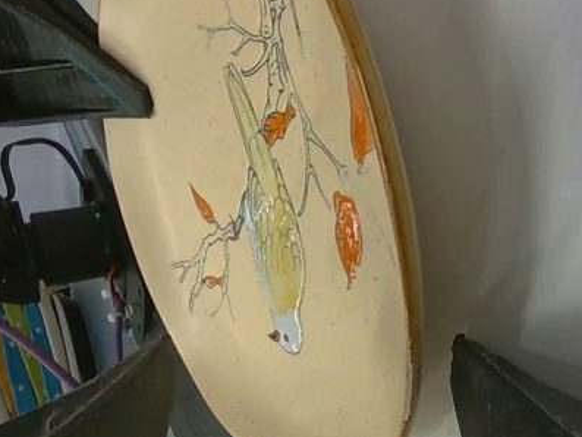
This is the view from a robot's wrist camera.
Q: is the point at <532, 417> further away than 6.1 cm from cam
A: yes
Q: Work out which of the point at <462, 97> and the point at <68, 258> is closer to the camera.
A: That's the point at <462, 97>.
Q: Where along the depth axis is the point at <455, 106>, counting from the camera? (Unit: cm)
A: I'd estimate 14 cm.
